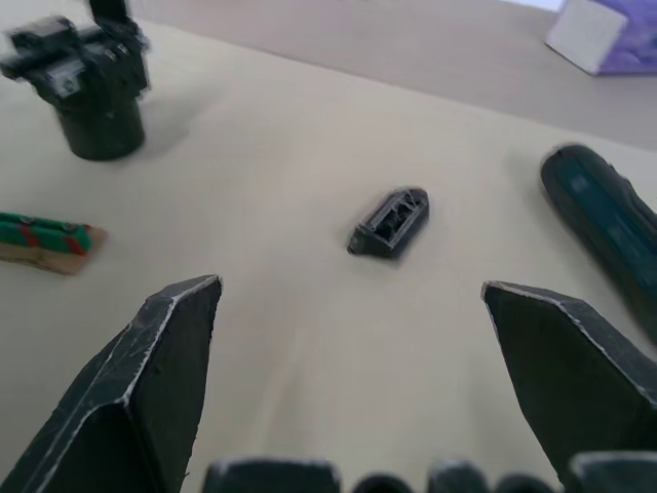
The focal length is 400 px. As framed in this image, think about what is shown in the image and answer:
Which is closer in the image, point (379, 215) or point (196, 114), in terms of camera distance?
point (379, 215)

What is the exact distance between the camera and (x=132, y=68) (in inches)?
9.31

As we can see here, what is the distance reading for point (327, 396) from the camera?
0.161 metres

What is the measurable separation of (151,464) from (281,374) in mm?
105

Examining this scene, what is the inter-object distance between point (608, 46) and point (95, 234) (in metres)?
0.516

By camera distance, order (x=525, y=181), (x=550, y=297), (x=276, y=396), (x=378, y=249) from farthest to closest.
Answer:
(x=525, y=181) → (x=378, y=249) → (x=276, y=396) → (x=550, y=297)

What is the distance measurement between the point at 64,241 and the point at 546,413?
208 millimetres

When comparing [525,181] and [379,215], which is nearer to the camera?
[379,215]

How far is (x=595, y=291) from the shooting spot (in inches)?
8.45

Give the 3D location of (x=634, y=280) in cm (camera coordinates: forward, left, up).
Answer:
(21.0, -15.9, -2.0)

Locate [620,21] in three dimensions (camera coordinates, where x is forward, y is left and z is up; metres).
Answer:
(0.417, -0.300, 0.232)

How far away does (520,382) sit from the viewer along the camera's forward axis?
87mm

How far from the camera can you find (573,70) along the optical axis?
1.431 ft

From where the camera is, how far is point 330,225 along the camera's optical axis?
0.739ft

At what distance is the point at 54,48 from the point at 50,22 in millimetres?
17

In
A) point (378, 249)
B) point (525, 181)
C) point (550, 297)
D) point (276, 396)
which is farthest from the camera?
point (525, 181)

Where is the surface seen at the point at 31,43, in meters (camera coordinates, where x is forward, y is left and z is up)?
(0.203, 0.154, 0.102)

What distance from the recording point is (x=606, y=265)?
0.227 m

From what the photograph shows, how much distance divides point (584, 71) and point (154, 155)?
0.453m

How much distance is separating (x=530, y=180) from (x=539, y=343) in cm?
23.0

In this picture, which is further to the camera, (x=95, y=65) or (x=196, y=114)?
(x=196, y=114)

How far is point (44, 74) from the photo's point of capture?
0.203m

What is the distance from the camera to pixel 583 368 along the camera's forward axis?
0.220 feet
